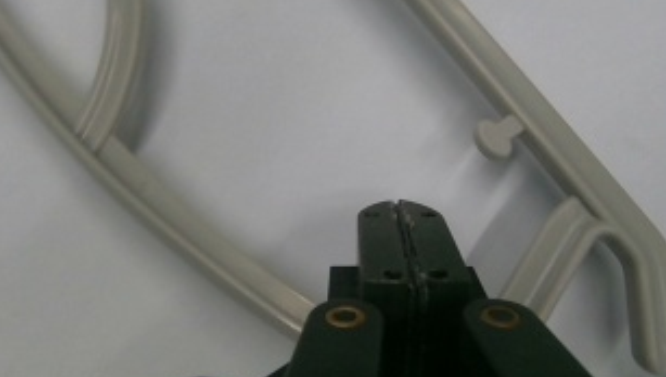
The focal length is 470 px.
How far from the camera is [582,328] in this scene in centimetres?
8.8

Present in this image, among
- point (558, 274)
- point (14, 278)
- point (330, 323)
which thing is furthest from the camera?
point (14, 278)

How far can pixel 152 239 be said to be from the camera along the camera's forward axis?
0.110m

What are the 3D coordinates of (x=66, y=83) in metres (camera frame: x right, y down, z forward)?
(-0.068, -0.027, 0.123)

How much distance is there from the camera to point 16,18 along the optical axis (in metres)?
0.131

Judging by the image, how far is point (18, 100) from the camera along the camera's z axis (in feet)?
0.404

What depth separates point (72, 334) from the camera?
104 millimetres

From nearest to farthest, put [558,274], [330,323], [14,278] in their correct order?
[330,323] → [558,274] → [14,278]

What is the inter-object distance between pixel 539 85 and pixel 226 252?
3.47 inches

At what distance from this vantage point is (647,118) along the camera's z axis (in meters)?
0.117

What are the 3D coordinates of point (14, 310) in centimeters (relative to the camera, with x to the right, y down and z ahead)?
(-7.2, 2.8, 10.6)

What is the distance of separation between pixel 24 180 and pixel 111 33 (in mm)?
43

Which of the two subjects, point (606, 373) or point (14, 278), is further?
point (14, 278)

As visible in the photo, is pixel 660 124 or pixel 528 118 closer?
pixel 528 118

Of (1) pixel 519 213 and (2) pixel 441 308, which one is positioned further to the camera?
(1) pixel 519 213

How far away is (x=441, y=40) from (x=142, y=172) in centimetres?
7.6

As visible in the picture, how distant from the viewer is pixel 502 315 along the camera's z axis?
2.69 inches

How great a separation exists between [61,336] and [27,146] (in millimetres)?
49

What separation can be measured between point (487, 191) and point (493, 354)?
0.058 meters

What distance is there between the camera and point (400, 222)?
8.9 cm

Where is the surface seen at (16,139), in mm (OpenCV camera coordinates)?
(-79, -12, 119)

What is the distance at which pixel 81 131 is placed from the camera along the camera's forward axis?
0.112m
